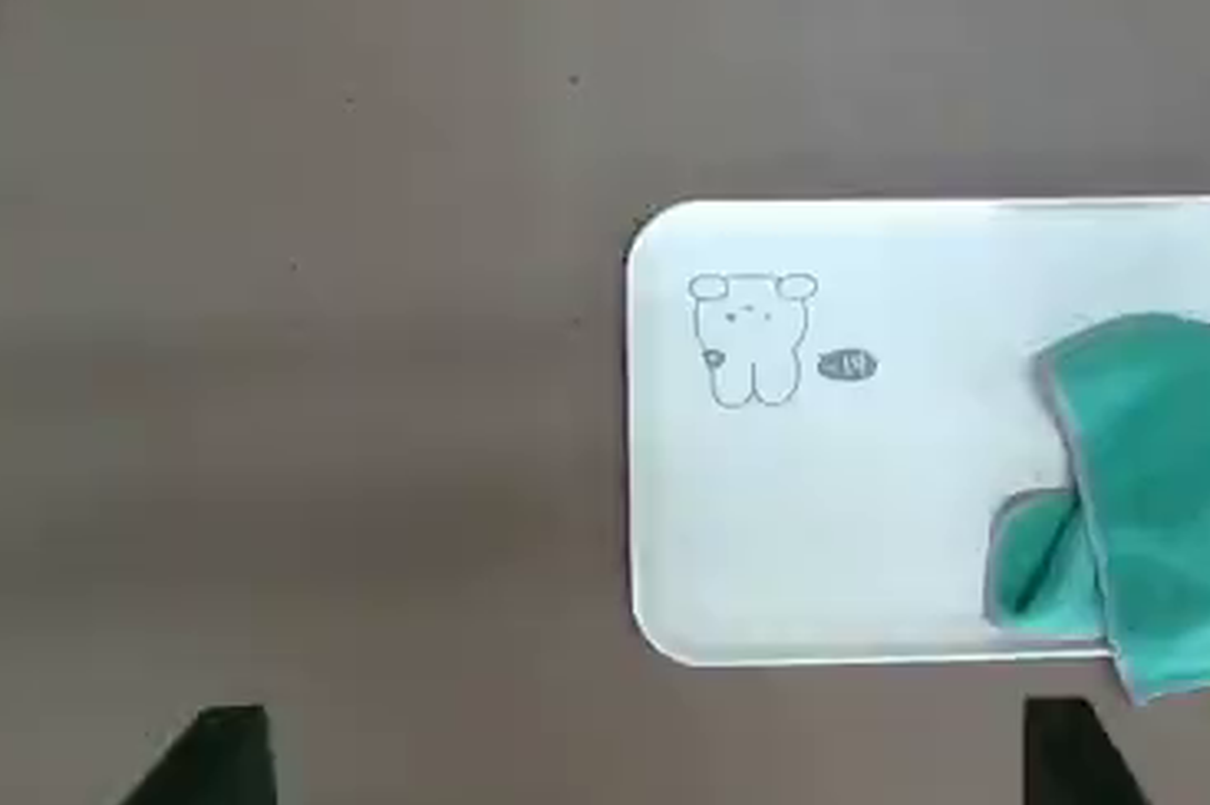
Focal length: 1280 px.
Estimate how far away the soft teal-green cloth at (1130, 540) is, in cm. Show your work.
Actual size ≈ 17.4 cm
Endpoints: (1090, 330), (1160, 693)
Apparent size = √((1160 - 1090)² + (693 - 330)²) = 370 px
Distance = focal length × actual size / apparent size = 1280 × 17.4 / 370 = 60.2 cm
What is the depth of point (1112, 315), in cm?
61.1
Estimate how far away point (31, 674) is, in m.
0.60
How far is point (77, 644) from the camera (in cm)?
59.9
